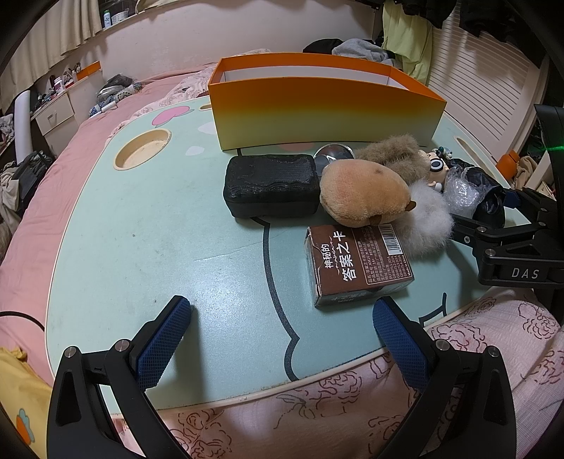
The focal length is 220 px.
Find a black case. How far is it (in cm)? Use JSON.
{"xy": [271, 183], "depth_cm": 12.5}
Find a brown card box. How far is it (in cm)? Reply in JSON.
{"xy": [356, 265], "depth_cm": 10.4}
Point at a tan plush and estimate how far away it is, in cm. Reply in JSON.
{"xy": [363, 192], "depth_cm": 10.1}
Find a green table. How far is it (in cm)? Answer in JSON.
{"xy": [141, 247], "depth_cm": 13.2}
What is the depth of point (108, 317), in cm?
10.3
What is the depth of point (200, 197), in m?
0.156
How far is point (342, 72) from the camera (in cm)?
22.6
